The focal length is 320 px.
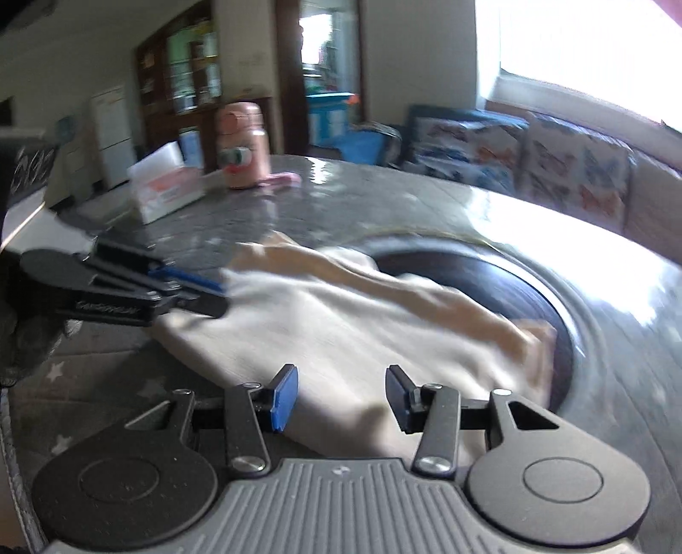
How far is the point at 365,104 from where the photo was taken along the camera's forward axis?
76.30 inches

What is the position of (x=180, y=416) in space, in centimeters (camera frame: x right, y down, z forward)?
(-4.1, 3.0, 7.1)

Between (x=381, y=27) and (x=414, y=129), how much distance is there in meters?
0.82

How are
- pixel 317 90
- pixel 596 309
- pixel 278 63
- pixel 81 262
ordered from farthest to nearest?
1. pixel 317 90
2. pixel 278 63
3. pixel 596 309
4. pixel 81 262

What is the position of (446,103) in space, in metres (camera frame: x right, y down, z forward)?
(0.667, -1.212, 1.629)

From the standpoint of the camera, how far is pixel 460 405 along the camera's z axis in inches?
3.28

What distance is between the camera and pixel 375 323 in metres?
0.23

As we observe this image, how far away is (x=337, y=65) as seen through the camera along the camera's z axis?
11.038 feet

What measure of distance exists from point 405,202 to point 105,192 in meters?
4.62

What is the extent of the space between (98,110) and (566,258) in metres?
4.89

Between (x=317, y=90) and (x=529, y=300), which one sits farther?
(x=317, y=90)

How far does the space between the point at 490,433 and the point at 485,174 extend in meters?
1.62

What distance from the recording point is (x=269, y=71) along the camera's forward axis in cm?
217.5

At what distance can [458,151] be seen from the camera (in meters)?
1.48

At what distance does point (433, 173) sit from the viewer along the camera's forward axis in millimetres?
1471

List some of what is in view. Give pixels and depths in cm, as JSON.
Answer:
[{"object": "garment", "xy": [341, 324], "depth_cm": 22.3}, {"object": "tissue box", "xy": [167, 190], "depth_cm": 44.7}]

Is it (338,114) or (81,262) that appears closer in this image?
(81,262)

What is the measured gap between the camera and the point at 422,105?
65.06 inches
